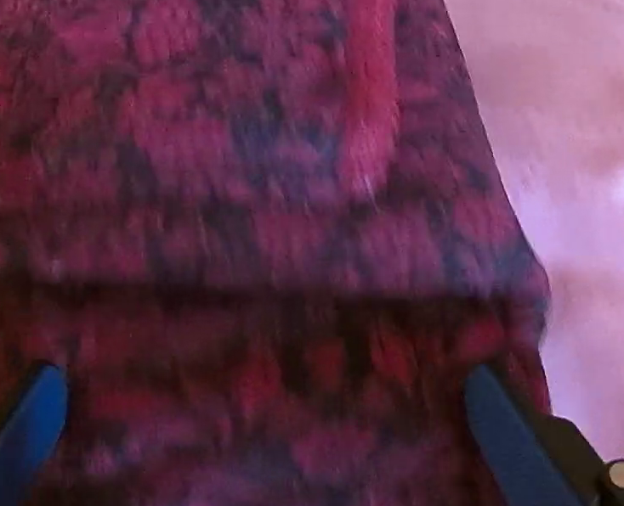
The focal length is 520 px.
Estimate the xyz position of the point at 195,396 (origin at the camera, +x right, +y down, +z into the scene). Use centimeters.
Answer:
(-2.8, 3.6, 12.4)

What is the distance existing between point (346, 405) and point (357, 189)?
55mm

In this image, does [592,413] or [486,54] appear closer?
[592,413]

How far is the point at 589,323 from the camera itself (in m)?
0.15

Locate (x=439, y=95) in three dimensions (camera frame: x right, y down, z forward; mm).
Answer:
(42, -50, 160)

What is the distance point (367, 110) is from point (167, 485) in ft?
0.35

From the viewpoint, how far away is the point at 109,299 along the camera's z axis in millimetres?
135

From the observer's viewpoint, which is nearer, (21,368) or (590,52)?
(21,368)

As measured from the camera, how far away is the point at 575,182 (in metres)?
0.19

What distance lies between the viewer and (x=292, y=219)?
0.441ft

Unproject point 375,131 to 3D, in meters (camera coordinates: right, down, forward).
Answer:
(0.017, -0.032, 0.136)

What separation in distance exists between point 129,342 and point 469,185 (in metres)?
0.10

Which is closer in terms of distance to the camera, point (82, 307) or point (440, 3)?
point (82, 307)

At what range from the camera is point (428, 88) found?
0.16 m

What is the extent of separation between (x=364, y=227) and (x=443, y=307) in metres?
0.03

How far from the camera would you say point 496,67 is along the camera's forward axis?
0.23 meters

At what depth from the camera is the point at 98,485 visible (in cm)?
11.2

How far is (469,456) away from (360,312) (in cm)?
4.8

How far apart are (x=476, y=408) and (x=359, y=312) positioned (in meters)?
0.04

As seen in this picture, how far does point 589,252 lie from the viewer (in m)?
0.17

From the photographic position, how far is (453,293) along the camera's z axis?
0.450ft
